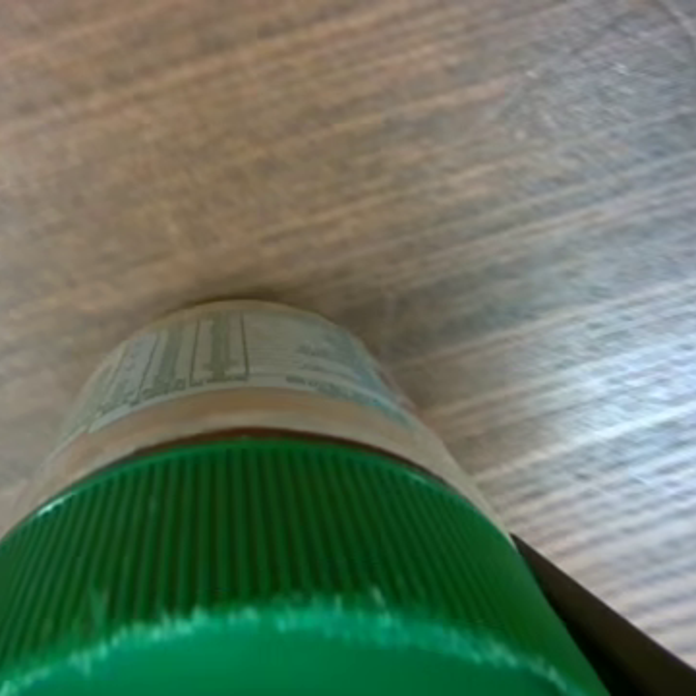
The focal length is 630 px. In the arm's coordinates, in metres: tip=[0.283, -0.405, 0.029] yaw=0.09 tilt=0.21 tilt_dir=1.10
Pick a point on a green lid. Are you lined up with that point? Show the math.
Green lid: at (246, 567)
Spot straight below the gripper: (234, 460)
Gap right in the image ≈ -0.005 m
Gap up in the image ≈ 0.027 m (measured parallel to the ground, though from here the point appears below the landing spot)
Image right, in the arm's axes = (cos(yaw), sin(yaw)) = (cos(0.09), sin(0.09)) = (0.996, 0.090)
Image up, in the arm's axes = (-sin(yaw), cos(yaw)) = (-0.090, 0.996)
Move = gap right · image right + gap up · image up = -0.005 · (0.996, 0.090) + 0.027 · (-0.090, 0.996) = (-0.007, 0.026) m
New position = tip + move = (0.283, -0.405) + (-0.007, 0.026) = (0.276, -0.379) m
Distance to move = √((-0.007)² + 0.026²) = 0.027 m
Lined up (within 0.02 m)? 0.027 ≥ 0.02, so no
